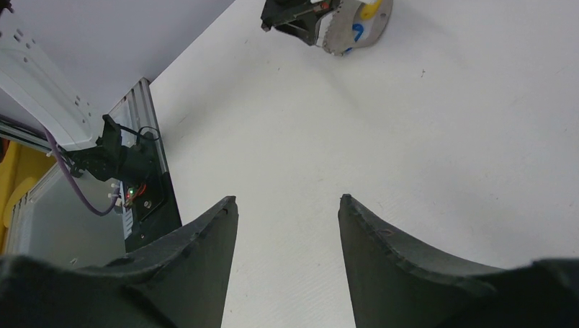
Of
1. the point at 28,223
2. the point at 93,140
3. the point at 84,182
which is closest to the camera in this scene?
the point at 93,140

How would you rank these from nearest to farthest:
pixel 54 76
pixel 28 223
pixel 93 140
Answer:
1. pixel 54 76
2. pixel 93 140
3. pixel 28 223

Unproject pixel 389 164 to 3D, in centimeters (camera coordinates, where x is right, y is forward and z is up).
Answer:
(11.4, 35.4, -0.1)

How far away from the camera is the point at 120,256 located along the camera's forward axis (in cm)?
54.8

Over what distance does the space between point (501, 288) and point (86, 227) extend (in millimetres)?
770

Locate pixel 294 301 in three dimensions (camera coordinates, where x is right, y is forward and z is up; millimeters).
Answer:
(5, 348, -155)

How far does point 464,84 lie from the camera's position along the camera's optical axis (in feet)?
1.130

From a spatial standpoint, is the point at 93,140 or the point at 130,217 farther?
the point at 130,217

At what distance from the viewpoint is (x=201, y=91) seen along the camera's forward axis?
2.034 feet

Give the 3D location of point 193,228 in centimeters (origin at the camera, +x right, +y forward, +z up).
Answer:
(-3.1, 10.1, -2.1)

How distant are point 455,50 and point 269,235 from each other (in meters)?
0.320

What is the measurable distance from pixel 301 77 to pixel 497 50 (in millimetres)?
257

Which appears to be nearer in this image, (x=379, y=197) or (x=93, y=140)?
(x=379, y=197)

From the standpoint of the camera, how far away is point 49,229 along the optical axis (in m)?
0.736

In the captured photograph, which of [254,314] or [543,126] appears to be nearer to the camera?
[543,126]

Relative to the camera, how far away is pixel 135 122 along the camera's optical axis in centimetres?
70.5

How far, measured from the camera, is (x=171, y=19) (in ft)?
2.303

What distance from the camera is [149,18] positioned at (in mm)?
686

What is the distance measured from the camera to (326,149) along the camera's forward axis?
0.407 meters

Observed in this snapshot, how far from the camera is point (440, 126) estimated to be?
13.39 inches

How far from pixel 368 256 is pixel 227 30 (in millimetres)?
660

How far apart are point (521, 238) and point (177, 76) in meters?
0.675

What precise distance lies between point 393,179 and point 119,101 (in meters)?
0.734
